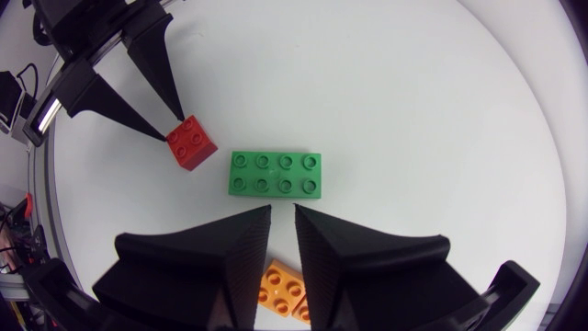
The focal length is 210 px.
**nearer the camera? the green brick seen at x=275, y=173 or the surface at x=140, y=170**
The green brick seen at x=275, y=173 is closest.

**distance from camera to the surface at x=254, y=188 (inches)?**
About 5.4 inches from the camera.

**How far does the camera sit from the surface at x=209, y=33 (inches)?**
The surface at x=209, y=33 sits about 8.3 inches away.

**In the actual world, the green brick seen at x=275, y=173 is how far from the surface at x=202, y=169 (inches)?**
Best guess: 2.6 inches.

